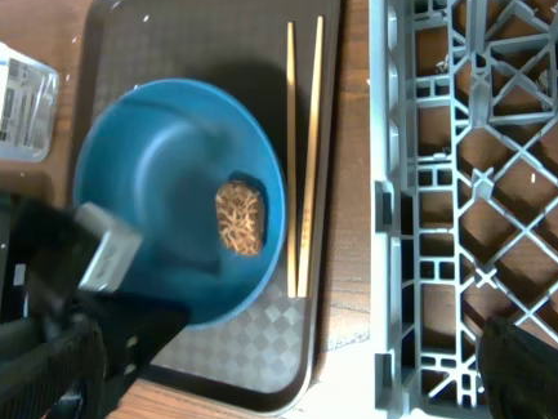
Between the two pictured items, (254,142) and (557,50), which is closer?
(557,50)

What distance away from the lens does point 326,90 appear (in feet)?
1.159

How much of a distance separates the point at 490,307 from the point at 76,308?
0.907 ft

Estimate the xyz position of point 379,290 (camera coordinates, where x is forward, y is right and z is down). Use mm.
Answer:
(231, 56, 45)

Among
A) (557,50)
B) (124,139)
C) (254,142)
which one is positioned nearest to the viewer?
(557,50)

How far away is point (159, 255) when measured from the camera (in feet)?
1.284

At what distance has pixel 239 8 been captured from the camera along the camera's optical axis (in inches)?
15.80

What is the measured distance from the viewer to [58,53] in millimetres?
510

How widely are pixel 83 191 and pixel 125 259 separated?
13.7 centimetres

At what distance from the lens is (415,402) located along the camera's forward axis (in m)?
0.286

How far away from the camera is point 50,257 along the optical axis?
0.265 metres

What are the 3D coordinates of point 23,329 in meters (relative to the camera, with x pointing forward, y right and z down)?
(0.252, -0.151, 0.071)

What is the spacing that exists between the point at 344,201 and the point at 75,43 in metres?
0.385

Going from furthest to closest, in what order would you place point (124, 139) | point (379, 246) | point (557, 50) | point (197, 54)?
1. point (197, 54)
2. point (124, 139)
3. point (557, 50)
4. point (379, 246)

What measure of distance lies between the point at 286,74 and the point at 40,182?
1.081ft

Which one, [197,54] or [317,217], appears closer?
[317,217]

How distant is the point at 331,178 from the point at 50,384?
11.69 inches

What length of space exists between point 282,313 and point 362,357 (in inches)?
2.93

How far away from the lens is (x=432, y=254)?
304 millimetres

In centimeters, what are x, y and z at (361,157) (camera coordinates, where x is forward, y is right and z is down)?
(34.2, 6.8, -4.3)

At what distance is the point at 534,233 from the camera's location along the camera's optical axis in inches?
10.63

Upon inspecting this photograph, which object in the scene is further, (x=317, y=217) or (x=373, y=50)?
(x=317, y=217)

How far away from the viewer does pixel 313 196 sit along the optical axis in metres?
0.350
